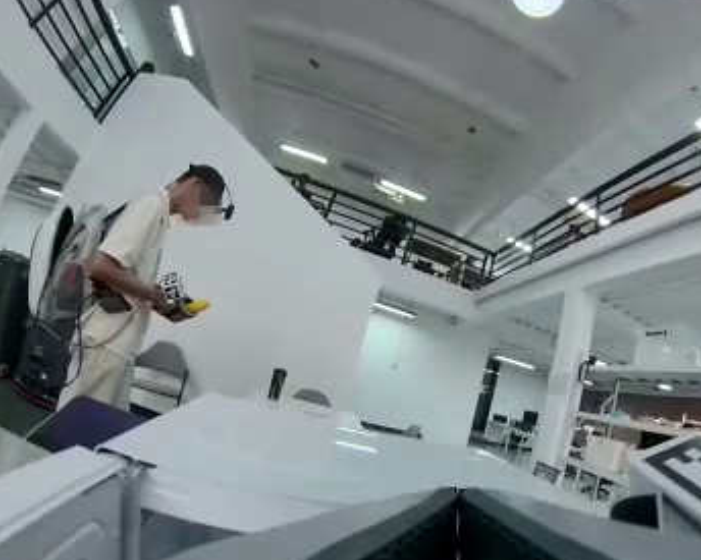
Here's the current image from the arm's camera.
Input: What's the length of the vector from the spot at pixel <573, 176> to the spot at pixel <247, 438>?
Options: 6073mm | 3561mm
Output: 6073mm
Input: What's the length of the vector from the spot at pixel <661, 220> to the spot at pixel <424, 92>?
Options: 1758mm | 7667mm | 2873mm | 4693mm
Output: 4693mm
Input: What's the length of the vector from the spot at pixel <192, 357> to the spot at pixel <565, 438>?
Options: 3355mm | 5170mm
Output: 3355mm
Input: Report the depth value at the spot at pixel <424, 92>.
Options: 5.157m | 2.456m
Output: 5.157m
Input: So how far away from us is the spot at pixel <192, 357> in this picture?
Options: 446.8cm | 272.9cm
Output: 272.9cm
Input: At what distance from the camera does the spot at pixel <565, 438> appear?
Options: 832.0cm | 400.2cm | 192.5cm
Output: 192.5cm
